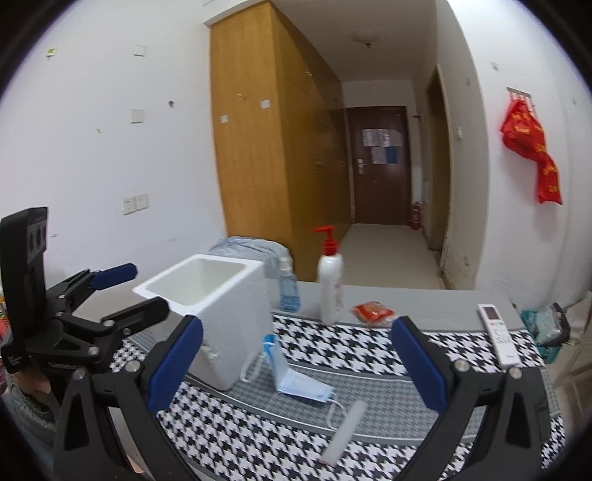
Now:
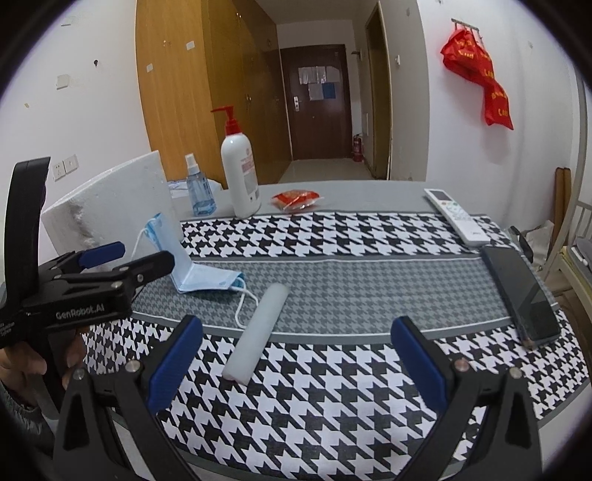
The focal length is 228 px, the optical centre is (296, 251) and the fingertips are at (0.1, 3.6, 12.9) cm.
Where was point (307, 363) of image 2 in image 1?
[374, 455]
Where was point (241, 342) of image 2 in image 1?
[334, 440]
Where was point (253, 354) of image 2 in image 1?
[340, 448]
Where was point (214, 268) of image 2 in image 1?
[309, 377]
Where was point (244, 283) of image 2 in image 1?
[335, 395]
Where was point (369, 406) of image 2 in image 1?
out of view
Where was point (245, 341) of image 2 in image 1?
[336, 440]
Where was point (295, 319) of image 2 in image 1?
[370, 425]
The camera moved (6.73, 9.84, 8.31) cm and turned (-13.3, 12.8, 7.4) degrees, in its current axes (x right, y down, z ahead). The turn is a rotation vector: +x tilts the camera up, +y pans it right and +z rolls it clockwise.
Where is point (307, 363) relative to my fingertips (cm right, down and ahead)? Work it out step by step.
Match in image 1: (374, 455)
Lens distortion: too large to triangulate
Depth ≈ 16.9 cm
Right of the camera ≈ 0.9 cm
Down from the camera ≈ 9.1 cm
Offset = (right, down, depth) - fingertips = (0.9, 9.1, 16.9) - (0.1, 3.6, 12.9) = (0.8, 5.5, 4.0) cm
Would closing now pinch that exact spot? no
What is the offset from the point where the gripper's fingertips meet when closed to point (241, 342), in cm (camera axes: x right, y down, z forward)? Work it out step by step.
Match in image 1: (334, 440)
Lens distortion: too large to triangulate
Depth ≈ 17.7 cm
Right of the camera ≈ -4.6 cm
Down from the camera ≈ 7.6 cm
Offset = (right, down, depth) - fingertips = (-4.6, 7.6, 17.7) - (0.1, 3.6, 12.9) = (-4.7, 4.0, 4.8) cm
Would closing now pinch that exact spot? no
